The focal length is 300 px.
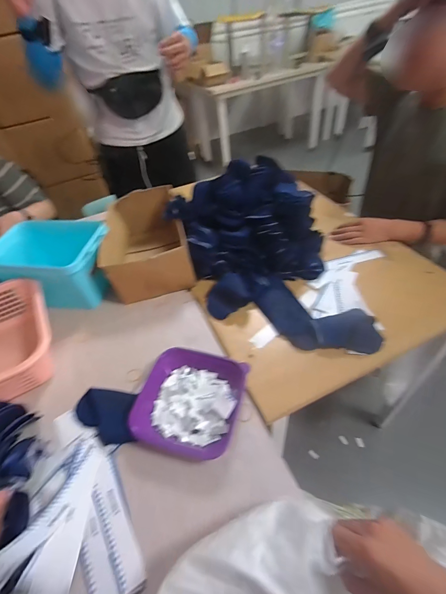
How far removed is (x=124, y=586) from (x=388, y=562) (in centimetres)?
33.7

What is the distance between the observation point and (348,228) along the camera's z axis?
2.915 feet

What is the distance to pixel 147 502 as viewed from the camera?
468 mm

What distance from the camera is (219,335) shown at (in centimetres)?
67.8

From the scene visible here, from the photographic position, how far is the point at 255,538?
1.199ft

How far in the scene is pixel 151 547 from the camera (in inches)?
16.79

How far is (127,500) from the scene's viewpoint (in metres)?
0.469

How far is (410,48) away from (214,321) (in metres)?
0.843

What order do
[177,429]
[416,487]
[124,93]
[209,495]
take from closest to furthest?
[209,495], [177,429], [416,487], [124,93]

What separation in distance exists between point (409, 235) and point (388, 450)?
84.1 cm

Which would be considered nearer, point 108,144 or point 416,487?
point 416,487

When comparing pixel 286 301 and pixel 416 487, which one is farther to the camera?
pixel 416 487

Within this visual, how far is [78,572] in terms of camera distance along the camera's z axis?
41.2 cm

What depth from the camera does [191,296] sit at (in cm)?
76.5

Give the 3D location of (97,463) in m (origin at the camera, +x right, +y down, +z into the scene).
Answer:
(-0.212, 0.282, 0.500)

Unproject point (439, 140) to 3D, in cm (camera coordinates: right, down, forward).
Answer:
(57.2, -41.4, 78.1)

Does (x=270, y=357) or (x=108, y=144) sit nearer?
(x=270, y=357)

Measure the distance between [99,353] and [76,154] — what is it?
4.499 feet

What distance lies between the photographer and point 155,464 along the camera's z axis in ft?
1.660

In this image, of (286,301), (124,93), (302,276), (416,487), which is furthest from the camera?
(124,93)

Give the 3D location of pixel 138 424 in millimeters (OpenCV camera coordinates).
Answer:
(-149, 227, 525)

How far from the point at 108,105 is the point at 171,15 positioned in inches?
17.49

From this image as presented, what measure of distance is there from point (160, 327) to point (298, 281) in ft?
1.247
